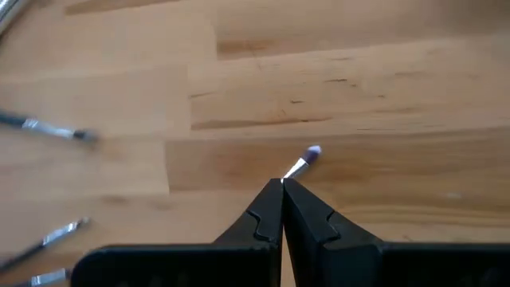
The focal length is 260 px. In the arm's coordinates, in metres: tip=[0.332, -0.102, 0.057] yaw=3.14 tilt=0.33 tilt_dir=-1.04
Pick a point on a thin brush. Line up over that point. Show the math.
Thin brush: pixel (307, 159)
Going straight down, the gripper lands at: (292, 162)
Gap right in the image ~ 0.010 m
Gap up in the image ~ 0.001 m
Image right, in the arm's axes = (cos(yaw), sin(yaw)) = (cos(3.14), sin(3.14)) = (-1.000, 0.002)
Image up, in the arm's axes = (-sin(yaw), cos(yaw)) = (-0.002, -1.000)
Move = gap right * image right + gap up * image up = 0.010 * (-1.000, 0.002) + 0.001 * (-0.002, -1.000) = (-0.010, -0.001) m
Target = tip + move = (0.332, -0.102) + (-0.010, -0.001) = (0.322, -0.103) m
Distance to move = sqrt((-0.010)**2 + (-0.001)**2) = 0.010 m
Lined up before moving (within 0.02 m)? 0.010 < 0.02, so yes
